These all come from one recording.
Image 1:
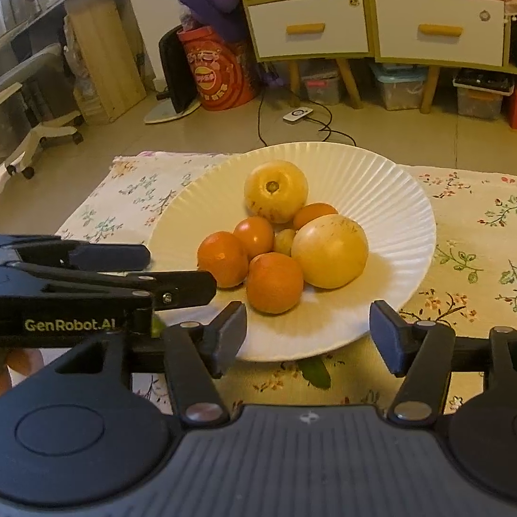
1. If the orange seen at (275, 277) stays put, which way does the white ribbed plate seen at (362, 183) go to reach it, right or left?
left
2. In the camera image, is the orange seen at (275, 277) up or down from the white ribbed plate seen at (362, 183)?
down
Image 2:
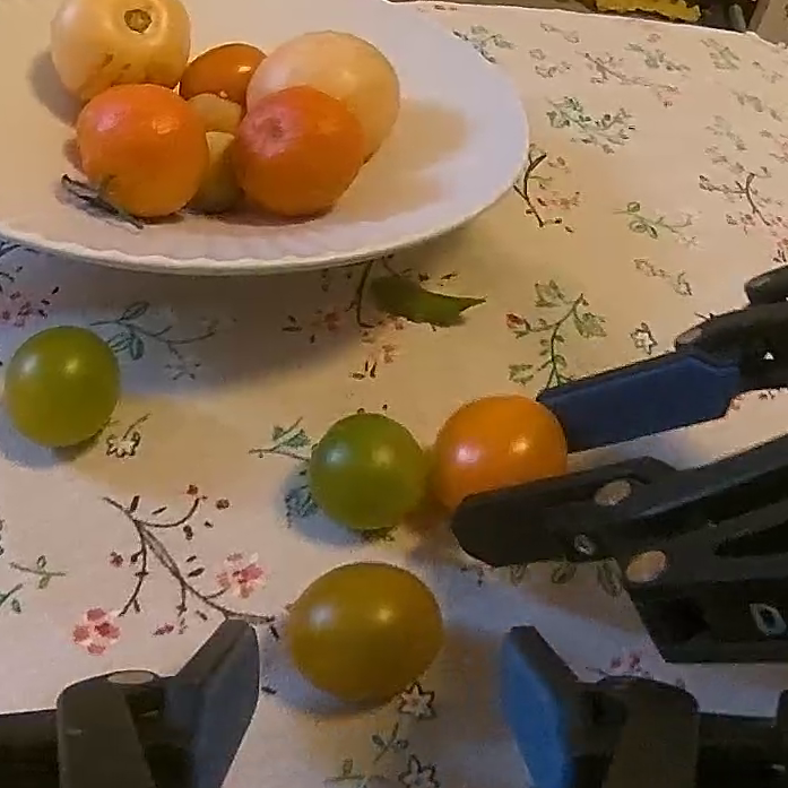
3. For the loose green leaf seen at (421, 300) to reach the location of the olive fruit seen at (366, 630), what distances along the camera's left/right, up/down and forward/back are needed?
1.5 centimeters left, 8.1 centimeters down and 9.9 centimeters back
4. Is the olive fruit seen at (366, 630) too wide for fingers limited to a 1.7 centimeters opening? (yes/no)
yes
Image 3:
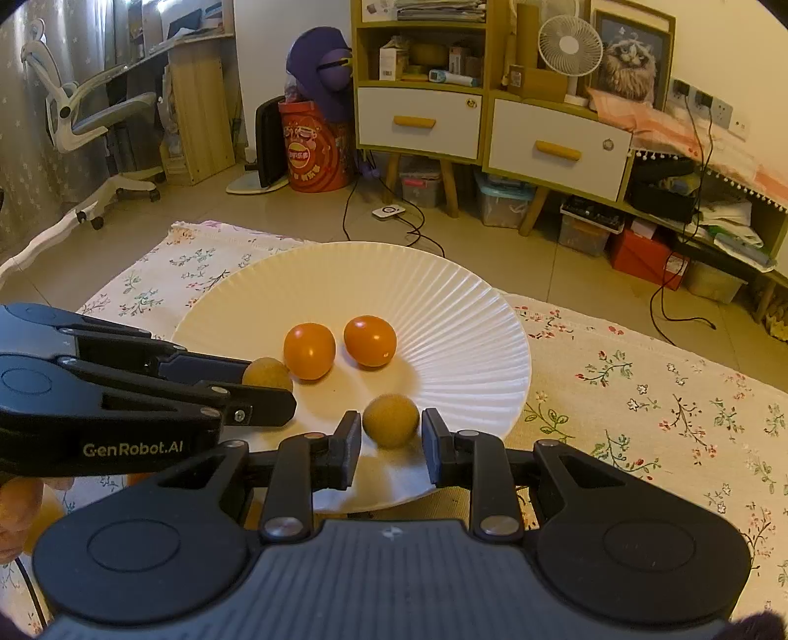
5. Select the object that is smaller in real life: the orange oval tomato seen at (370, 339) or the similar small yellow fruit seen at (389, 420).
the similar small yellow fruit
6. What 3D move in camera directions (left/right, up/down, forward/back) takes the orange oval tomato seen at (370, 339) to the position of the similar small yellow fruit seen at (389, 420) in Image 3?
1.1 centimeters right, 3.2 centimeters down and 7.1 centimeters back
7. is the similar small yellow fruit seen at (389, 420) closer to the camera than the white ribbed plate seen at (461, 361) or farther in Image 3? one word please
closer
